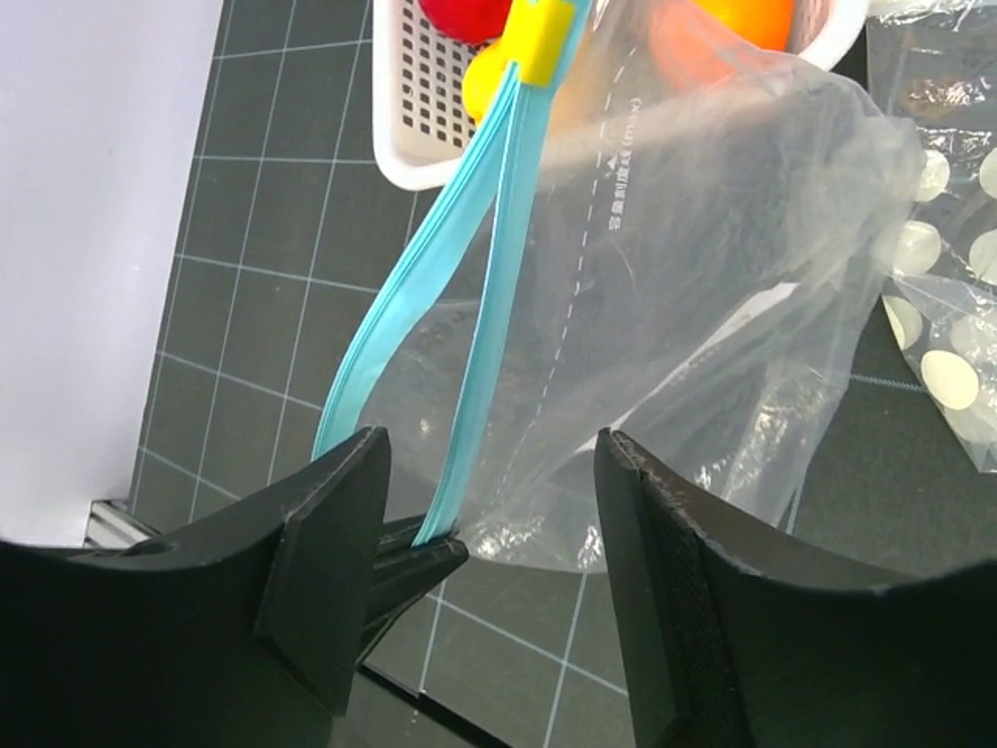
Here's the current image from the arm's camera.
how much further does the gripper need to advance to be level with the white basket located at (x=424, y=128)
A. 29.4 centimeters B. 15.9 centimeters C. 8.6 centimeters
A
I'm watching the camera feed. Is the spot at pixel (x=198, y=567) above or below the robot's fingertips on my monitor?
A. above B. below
B
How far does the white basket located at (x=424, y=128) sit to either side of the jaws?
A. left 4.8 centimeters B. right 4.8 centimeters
A
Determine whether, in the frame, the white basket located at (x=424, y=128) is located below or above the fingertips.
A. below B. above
B
